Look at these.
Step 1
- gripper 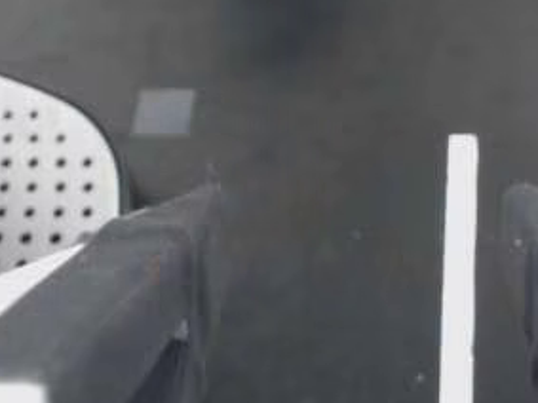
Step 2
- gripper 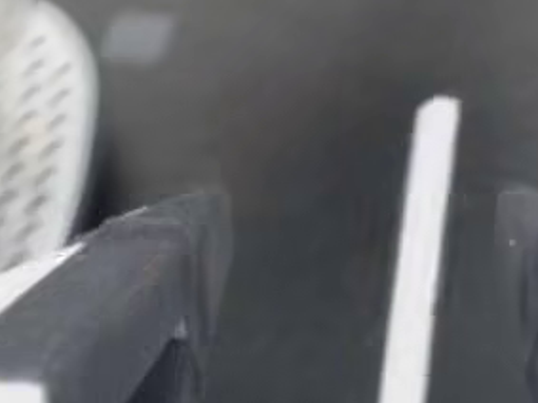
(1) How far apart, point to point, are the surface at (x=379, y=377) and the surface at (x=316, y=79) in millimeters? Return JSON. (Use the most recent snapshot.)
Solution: {"result_mm": 108}
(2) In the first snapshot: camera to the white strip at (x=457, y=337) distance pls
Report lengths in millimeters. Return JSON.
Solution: {"result_mm": 379}
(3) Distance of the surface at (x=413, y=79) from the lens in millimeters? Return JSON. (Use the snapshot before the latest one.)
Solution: {"result_mm": 425}
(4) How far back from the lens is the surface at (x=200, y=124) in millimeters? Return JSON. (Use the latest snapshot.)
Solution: {"result_mm": 408}
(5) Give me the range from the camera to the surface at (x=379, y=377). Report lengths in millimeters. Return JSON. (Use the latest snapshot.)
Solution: {"result_mm": 366}
